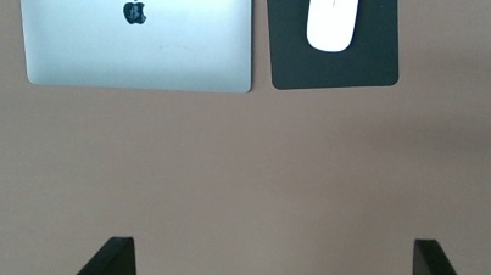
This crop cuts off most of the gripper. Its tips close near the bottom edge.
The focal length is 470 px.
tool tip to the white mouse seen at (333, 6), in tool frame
Right: 4.6 cm / up: 12.2 cm / forward: 43.0 cm.
